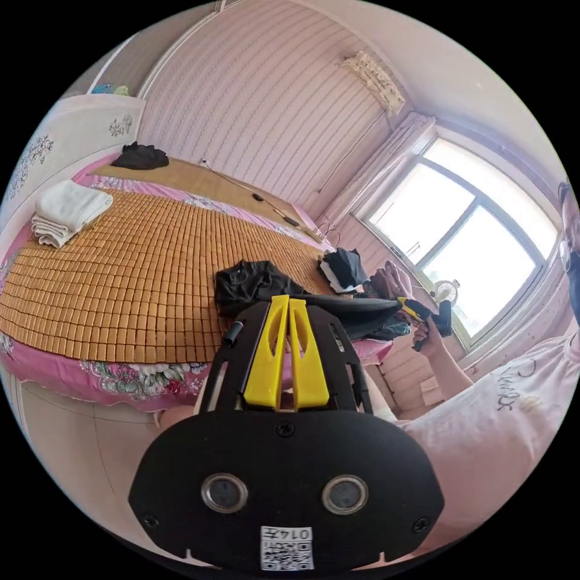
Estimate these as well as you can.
How far is the point at (336,291) from where the picture was taken in centimetres?
Answer: 112.2 cm
From the camera, how far is the point at (318,247) in centimetres?
Answer: 166.5 cm
Need depth of the point at (193,212) from the camera. [centimetres]
Answer: 85.2 cm
Tell which is farther away: the point at (314,205) or the point at (171,269).
Answer: The point at (314,205)
The point at (318,247) to the point at (257,231), how far in centimetres?
Answer: 74.1 cm
What's the depth to the point at (357,204) in centimetres?
Answer: 236.9 cm
